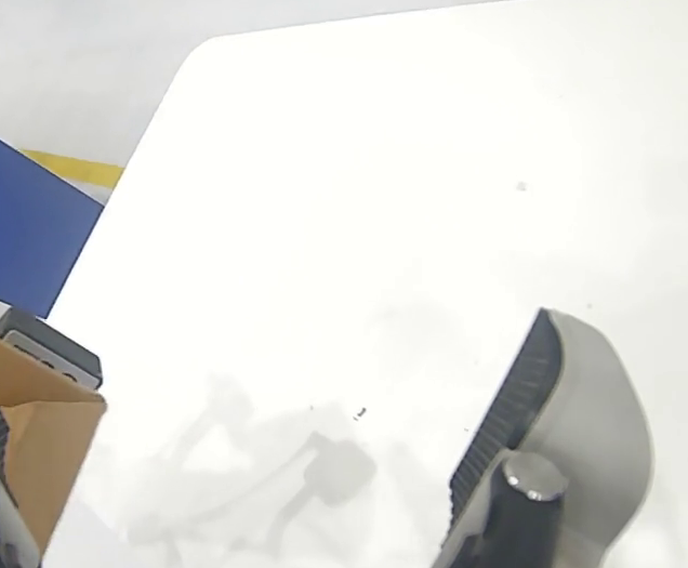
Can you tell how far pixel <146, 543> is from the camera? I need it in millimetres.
I'd estimate 430 mm.
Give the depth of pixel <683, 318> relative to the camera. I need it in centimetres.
Pixel <683, 318> sits about 35.1 cm away.
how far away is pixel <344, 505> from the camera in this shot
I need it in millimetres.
Somewhere near 378 mm.
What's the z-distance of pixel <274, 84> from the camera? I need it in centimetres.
Pixel <274, 84> sits about 61.7 cm away.
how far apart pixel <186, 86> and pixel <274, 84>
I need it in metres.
Straight line: 0.162 m.
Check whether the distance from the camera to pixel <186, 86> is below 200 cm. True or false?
True
